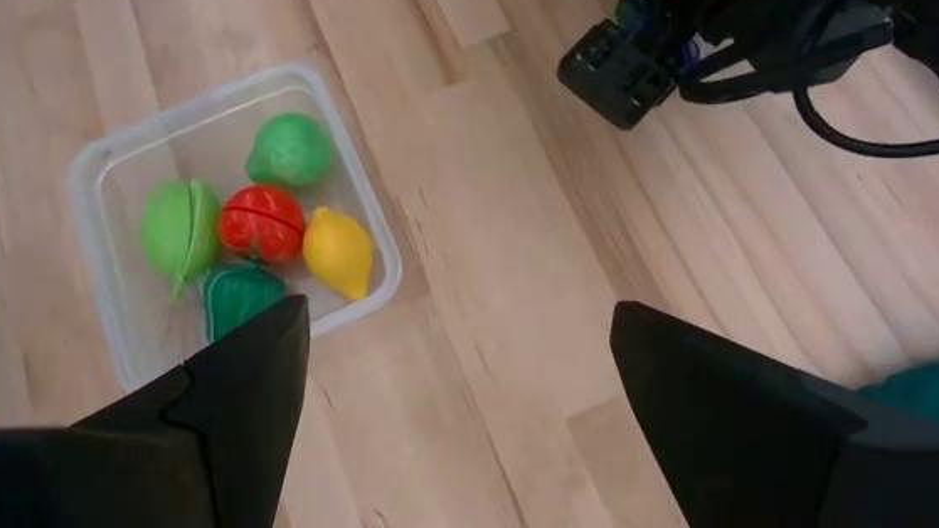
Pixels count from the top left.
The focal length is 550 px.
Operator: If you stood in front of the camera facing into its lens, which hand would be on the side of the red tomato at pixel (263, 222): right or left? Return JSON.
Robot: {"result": "right"}
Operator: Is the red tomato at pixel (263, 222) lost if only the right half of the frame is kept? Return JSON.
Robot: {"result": "yes"}
